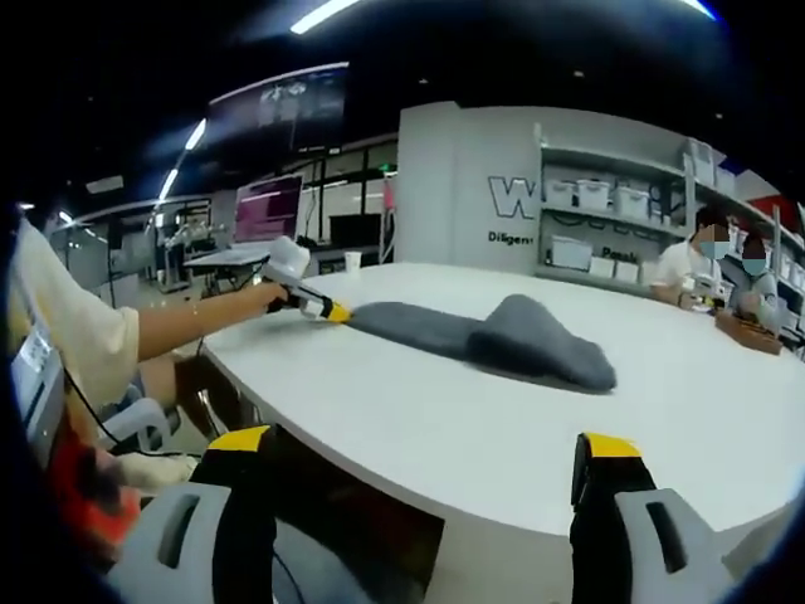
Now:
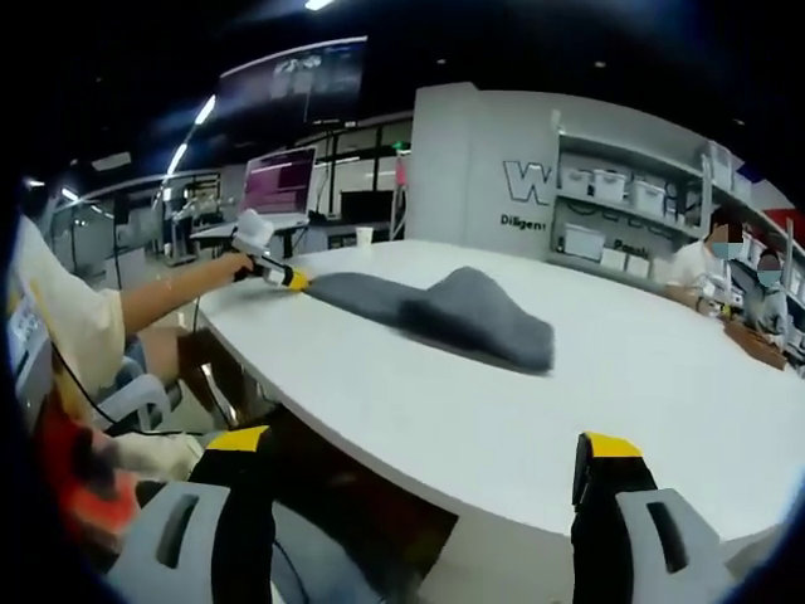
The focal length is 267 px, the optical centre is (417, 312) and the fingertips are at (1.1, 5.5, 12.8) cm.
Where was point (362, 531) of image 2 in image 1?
[361, 542]
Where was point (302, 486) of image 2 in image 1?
[302, 501]
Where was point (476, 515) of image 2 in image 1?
[468, 520]
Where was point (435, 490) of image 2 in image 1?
[433, 500]
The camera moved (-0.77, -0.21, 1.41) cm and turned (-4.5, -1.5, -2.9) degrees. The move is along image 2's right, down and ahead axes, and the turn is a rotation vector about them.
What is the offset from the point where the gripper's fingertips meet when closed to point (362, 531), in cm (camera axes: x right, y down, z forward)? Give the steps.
Match in image 1: (361, 542)
Lens distortion: too large to triangulate
Depth: about 22.2 cm
Right of the camera: about -6.2 cm
Down from the camera: about 24.8 cm
Offset = (right, down, depth) - fingertips = (-6.2, 24.8, 22.2) - (1.1, 5.5, 12.8) = (-7.3, 19.3, 9.4) cm
Is that point where the fingertips would close? no
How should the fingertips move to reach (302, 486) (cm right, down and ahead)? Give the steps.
Match in image 1: (302, 501)
Lens distortion: too large to triangulate
Depth: about 25.9 cm
Right of the camera: about -14.4 cm
Down from the camera: about 21.7 cm
Offset = (right, down, depth) - fingertips = (-14.4, 21.7, 25.9) - (1.1, 5.5, 12.8) = (-15.5, 16.2, 13.1) cm
Is that point where the fingertips would close? no
